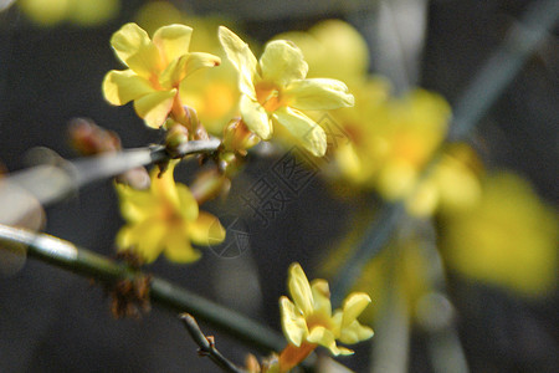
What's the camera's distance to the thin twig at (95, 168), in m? About 0.170 m from the camera.
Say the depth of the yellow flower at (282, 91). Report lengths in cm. It's roughly 14.1 cm from the lens.
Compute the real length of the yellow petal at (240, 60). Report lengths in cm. 1.2 cm or so.
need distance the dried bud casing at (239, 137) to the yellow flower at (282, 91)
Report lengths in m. Approximately 0.010 m.
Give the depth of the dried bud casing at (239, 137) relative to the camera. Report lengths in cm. The dried bud casing at (239, 137) sits about 14.2 cm away.
